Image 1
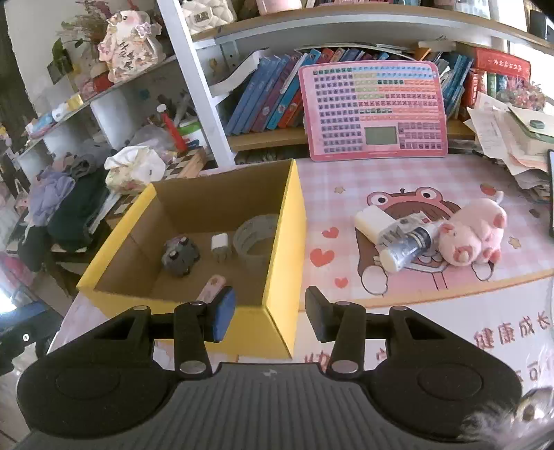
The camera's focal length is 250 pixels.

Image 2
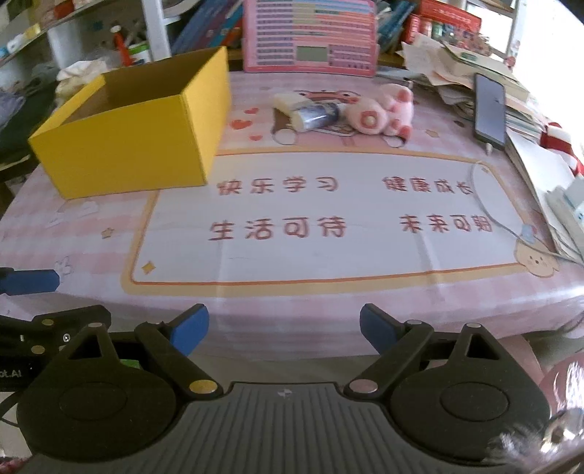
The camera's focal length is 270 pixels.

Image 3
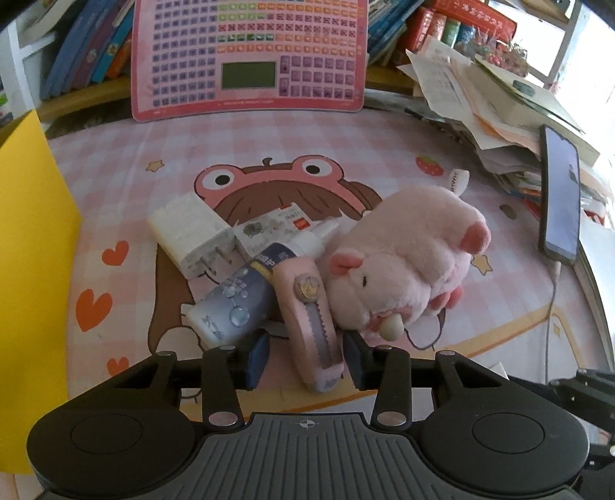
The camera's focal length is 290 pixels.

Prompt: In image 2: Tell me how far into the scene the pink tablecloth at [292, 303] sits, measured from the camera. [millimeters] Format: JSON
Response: {"result_mm": 224}

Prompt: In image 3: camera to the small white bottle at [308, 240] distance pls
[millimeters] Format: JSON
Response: {"result_mm": 182}

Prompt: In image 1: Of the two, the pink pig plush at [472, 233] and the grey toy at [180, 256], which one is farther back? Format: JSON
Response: {"result": "grey toy"}

